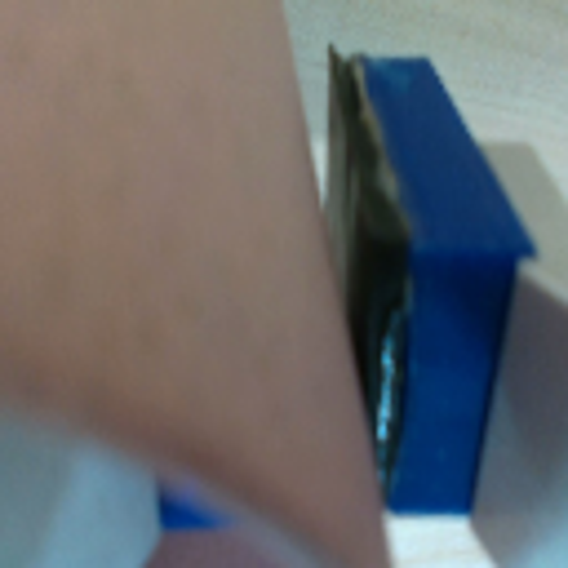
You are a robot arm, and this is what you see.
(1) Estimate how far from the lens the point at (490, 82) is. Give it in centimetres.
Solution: About 15.1 cm from the camera.
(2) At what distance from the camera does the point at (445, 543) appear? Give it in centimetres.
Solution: I'd say 32.1 cm.
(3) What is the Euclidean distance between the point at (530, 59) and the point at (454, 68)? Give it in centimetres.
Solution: Best guess: 2.3 cm.
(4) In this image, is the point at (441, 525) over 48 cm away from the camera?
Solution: No.
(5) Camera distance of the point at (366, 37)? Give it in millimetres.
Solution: Close to 135 mm.
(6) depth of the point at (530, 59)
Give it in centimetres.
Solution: 15.1 cm, roughly.
